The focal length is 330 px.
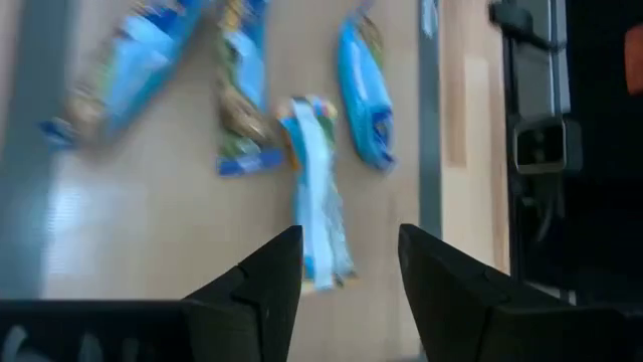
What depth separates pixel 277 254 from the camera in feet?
0.27

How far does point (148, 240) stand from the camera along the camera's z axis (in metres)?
0.19

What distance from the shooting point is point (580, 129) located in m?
0.28

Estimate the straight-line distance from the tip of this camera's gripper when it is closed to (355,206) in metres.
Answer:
0.14

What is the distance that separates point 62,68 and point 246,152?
112 millimetres

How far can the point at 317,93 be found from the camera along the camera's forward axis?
0.24 metres

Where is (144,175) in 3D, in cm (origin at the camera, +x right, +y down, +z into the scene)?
(-10.7, -0.5, 19.4)

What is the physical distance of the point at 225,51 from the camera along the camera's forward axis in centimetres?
19.6

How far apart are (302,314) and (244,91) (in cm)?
15.3

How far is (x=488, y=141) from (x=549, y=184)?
0.212ft

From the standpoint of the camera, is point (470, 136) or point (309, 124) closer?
point (309, 124)

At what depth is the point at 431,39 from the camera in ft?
0.97

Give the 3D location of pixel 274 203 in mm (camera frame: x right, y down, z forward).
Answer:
(-34, 13, 224)

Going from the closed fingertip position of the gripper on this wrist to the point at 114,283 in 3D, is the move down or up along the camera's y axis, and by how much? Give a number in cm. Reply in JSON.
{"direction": "down", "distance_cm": 3.7}

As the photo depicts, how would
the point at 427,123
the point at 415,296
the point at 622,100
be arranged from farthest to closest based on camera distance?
the point at 622,100 > the point at 427,123 > the point at 415,296

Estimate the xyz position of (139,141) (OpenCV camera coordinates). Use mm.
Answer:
(-111, -26, 194)

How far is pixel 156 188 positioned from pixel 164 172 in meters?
0.01

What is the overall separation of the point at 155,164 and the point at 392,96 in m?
0.19

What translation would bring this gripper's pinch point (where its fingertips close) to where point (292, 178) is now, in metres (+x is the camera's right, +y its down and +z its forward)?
(-0.032, -0.023, 0.121)

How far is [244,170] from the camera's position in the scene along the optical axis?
0.21 metres

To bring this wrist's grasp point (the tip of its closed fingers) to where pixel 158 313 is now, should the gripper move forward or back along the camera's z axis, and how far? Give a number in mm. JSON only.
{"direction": "back", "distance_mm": 75}

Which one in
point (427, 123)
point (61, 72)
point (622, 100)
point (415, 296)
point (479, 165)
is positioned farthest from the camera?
point (622, 100)

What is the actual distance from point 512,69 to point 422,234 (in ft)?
1.07

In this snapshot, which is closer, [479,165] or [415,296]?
[415,296]

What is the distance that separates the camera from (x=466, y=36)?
316mm

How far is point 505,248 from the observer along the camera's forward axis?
12.25 inches

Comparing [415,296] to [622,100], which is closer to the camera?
[415,296]
